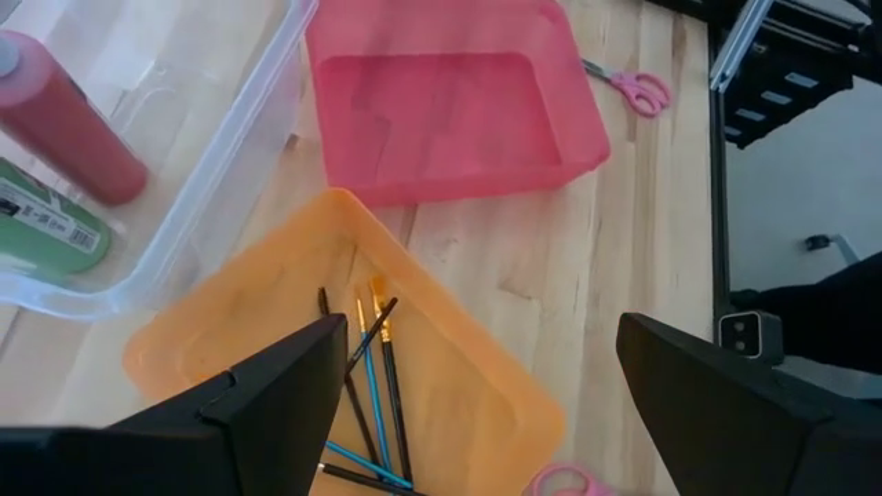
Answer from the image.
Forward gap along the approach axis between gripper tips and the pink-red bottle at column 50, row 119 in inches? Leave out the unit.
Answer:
7
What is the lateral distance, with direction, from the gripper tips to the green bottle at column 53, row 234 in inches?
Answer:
10 left
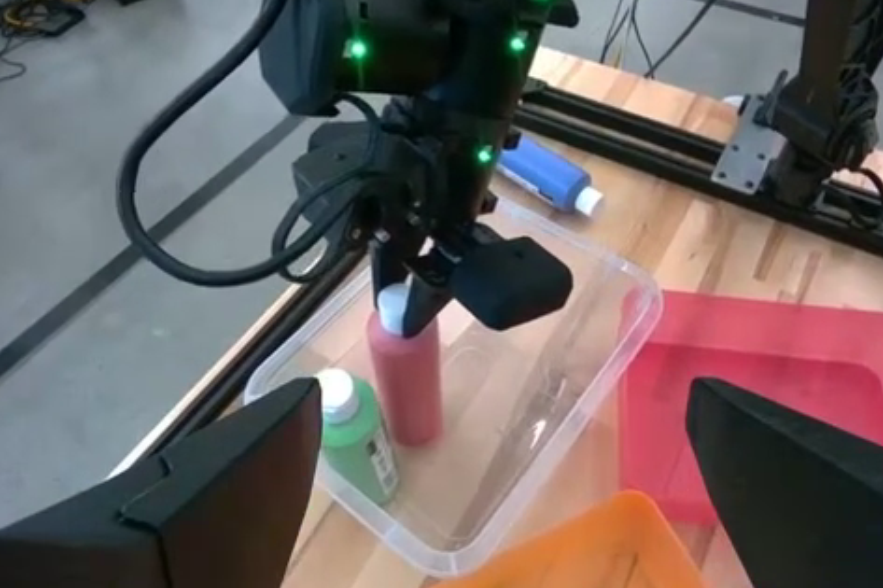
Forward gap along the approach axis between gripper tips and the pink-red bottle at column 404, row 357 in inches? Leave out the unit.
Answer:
10
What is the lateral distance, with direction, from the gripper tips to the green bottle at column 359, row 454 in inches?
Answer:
3 left
